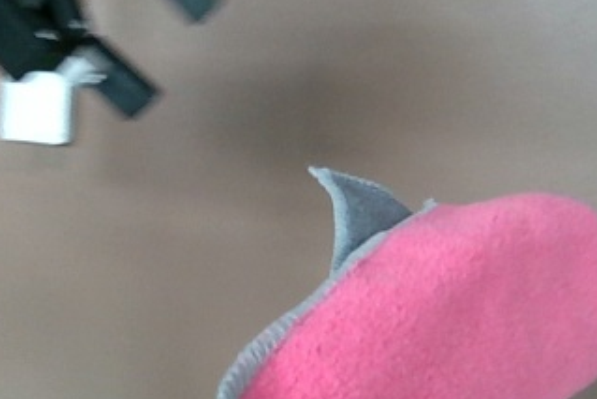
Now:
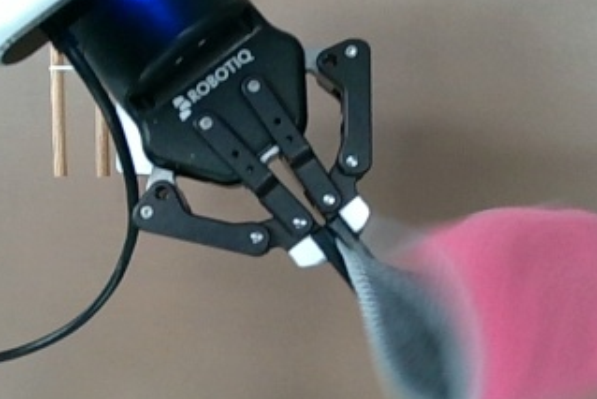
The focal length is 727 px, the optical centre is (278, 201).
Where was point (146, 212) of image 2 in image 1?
moved
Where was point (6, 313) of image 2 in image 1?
out of view
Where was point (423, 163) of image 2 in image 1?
[320, 142]
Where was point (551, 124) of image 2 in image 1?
[448, 107]
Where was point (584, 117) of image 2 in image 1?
[481, 101]
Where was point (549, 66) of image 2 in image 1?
[449, 48]
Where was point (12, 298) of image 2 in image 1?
out of view
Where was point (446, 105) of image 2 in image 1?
[345, 83]
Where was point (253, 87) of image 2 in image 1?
moved
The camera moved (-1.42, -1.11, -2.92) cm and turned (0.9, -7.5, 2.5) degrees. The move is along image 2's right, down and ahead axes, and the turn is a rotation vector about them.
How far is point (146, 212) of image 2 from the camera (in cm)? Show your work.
Same point in image 1: it moved, so can't triangulate
Estimated depth ≈ 32.7 cm
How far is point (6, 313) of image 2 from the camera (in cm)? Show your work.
Same point in image 1: out of view, so can't triangulate
Estimated depth ≈ 111.1 cm
